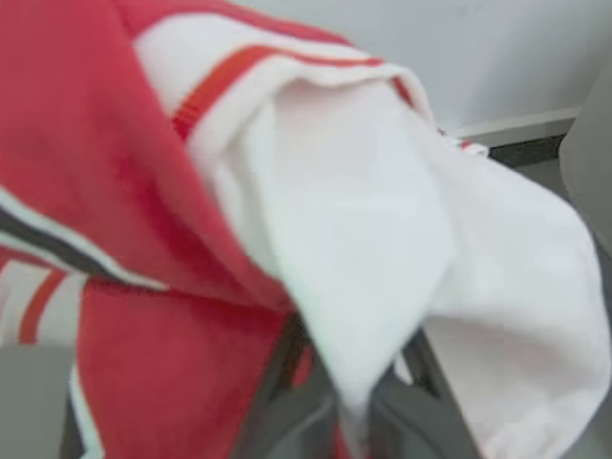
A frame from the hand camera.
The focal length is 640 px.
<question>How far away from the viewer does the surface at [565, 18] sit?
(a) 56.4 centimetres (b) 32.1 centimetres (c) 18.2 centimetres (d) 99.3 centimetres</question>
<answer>a</answer>
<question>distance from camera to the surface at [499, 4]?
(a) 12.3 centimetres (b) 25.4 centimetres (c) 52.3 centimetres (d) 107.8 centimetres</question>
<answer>c</answer>
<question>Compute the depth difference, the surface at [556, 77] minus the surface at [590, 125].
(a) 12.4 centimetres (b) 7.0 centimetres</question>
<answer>a</answer>
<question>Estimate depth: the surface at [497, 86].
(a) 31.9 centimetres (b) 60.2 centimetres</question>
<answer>b</answer>
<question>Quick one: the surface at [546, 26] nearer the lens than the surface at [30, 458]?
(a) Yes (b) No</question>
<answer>b</answer>
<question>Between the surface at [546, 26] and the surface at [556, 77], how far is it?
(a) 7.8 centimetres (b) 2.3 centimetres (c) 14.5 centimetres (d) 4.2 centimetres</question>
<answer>a</answer>
